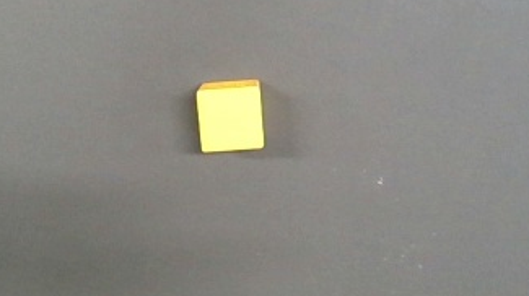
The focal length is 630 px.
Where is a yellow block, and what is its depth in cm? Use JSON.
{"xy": [227, 104], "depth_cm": 50.0}
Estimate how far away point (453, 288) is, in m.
0.570
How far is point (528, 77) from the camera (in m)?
0.534
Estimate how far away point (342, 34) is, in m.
0.534
